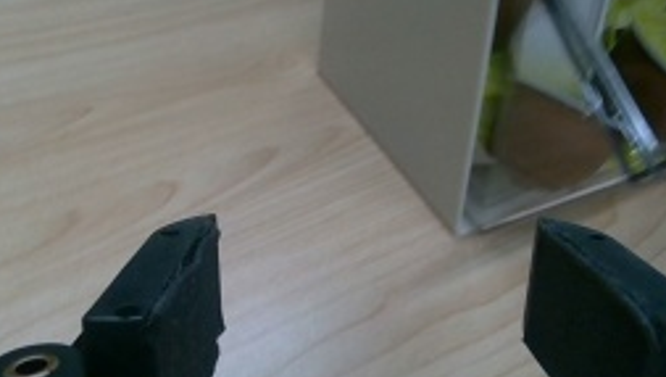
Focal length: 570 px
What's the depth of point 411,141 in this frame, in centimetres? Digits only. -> 25.6
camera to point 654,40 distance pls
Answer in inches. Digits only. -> 7.7
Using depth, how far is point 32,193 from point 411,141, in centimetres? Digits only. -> 16.4
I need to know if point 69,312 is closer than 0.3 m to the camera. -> yes
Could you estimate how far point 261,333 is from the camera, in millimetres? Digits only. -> 209
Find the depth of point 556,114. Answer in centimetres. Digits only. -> 20.0
